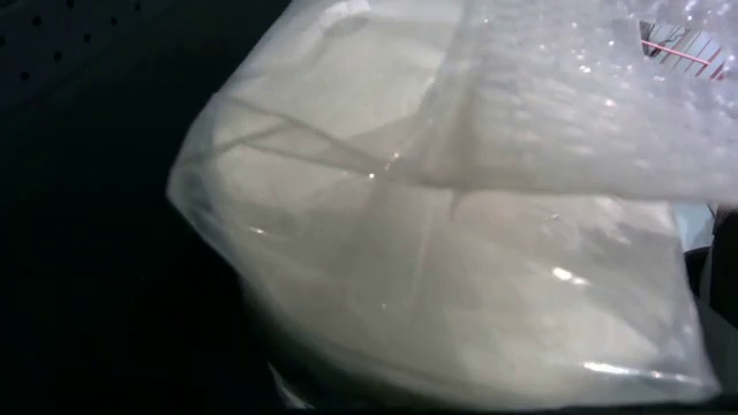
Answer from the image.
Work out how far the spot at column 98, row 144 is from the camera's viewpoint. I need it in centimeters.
The depth is 23.6 centimeters.

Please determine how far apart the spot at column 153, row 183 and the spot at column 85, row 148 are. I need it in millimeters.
Roughly 51 millimeters.

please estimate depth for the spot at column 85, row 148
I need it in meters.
It's about 0.233 meters away.

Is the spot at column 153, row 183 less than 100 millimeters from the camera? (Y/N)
N

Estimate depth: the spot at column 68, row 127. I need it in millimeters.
Estimated at 238 millimeters.

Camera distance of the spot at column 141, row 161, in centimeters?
Looks like 23.5 centimeters.

